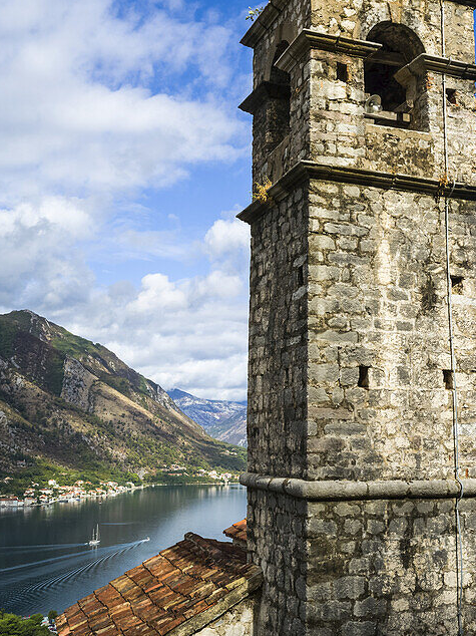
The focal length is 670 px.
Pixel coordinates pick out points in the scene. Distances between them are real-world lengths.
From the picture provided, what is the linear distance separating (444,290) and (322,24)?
2.79m

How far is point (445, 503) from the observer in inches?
229

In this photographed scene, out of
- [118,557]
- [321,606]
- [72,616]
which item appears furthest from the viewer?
[118,557]

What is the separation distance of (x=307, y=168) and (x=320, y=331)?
1.41 metres

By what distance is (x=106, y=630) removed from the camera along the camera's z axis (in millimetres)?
6741

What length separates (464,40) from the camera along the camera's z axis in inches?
260

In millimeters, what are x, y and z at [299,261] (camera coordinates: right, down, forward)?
(545, -509, 5893)

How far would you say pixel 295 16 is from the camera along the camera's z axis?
21.8 ft

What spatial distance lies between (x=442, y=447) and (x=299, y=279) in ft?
6.35

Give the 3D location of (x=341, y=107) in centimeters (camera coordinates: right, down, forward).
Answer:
(96, -195, 605)

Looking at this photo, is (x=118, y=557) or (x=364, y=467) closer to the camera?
(x=364, y=467)

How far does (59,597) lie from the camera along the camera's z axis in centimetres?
6387

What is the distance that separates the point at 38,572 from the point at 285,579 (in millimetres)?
73744

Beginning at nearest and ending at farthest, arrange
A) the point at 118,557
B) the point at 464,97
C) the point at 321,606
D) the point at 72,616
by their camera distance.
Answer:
the point at 321,606
the point at 464,97
the point at 72,616
the point at 118,557

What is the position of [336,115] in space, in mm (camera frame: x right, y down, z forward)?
(909, -1867, 6020)

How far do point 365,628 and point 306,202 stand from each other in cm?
345

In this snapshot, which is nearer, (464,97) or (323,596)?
(323,596)

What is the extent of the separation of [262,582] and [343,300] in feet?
8.53

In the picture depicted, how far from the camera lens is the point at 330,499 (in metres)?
5.45

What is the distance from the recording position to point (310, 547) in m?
5.39

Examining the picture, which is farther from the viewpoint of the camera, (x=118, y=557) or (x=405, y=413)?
(x=118, y=557)

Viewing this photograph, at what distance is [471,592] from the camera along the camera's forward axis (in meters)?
5.79

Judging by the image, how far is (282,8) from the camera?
7.01 m
